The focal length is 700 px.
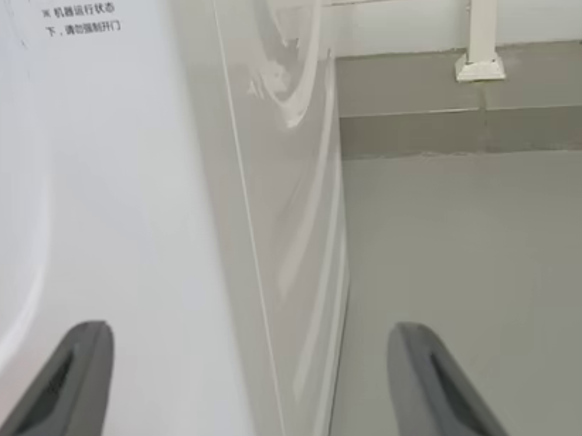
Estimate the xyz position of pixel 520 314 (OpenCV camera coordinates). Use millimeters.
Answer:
(259, 112, 810)

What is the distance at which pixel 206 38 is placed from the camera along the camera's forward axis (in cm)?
28.7

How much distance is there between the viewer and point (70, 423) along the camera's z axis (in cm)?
8.0

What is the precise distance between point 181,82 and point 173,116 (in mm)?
14

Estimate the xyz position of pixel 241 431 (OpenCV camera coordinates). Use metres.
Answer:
(-0.027, 0.115, 0.365)

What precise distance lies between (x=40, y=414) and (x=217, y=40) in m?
0.238

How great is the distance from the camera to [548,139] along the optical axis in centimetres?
112.3

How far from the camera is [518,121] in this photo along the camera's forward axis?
111.9 cm

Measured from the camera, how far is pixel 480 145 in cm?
114.2

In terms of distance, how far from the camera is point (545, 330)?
0.783 m

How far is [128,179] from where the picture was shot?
11.41 inches

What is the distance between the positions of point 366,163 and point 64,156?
0.933 metres

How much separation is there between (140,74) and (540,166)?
95.3cm

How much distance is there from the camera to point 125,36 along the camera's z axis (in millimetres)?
258

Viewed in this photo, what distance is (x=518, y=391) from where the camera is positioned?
2.316 ft

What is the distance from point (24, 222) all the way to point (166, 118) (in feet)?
0.354

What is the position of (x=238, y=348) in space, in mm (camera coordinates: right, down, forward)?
(-26, 65, 337)
